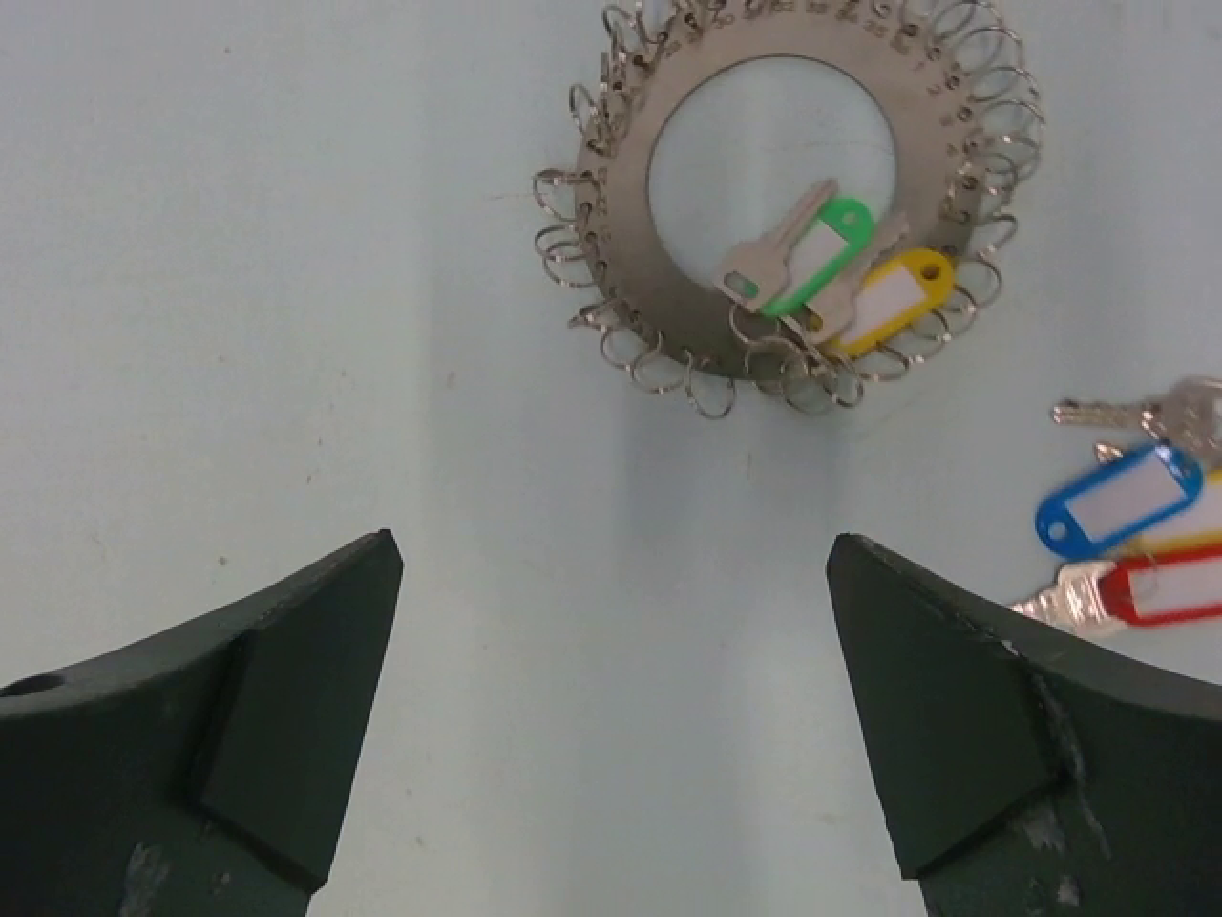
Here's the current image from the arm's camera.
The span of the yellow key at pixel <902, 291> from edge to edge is 0.9 inches.
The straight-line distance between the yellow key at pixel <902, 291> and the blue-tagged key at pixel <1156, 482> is 3.9 inches.
